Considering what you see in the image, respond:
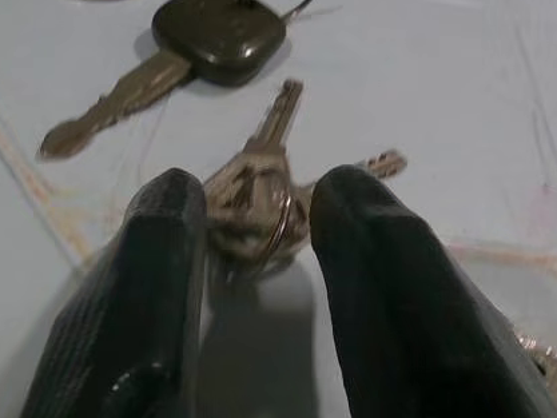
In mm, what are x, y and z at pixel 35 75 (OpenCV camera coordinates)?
(-64, -35, 134)

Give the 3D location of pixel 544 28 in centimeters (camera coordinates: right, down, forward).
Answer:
(9.7, -6.7, 20.4)

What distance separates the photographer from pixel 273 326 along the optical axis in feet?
0.375

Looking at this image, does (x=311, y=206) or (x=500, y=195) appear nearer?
(x=311, y=206)

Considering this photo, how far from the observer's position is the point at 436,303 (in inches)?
2.68

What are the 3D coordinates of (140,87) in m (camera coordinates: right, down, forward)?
(-0.036, -0.031, 0.136)

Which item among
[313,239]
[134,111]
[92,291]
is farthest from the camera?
[134,111]

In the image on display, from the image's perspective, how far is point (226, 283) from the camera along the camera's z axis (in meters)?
0.116

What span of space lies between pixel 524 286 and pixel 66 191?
0.352 ft

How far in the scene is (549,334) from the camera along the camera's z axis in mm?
127

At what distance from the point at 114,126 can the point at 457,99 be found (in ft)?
0.338

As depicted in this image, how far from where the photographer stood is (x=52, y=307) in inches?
4.07

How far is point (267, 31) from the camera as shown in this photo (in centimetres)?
14.8

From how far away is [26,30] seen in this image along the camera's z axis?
0.143m

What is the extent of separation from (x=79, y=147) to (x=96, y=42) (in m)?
0.039

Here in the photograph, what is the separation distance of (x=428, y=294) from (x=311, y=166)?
0.242 feet

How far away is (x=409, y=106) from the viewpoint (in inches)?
6.35

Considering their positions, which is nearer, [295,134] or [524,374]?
[524,374]

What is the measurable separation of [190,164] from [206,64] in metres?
0.027

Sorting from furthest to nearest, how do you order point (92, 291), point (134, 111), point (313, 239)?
1. point (134, 111)
2. point (313, 239)
3. point (92, 291)

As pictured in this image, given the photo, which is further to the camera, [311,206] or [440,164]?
[440,164]

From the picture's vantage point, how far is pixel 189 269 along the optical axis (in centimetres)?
7.1
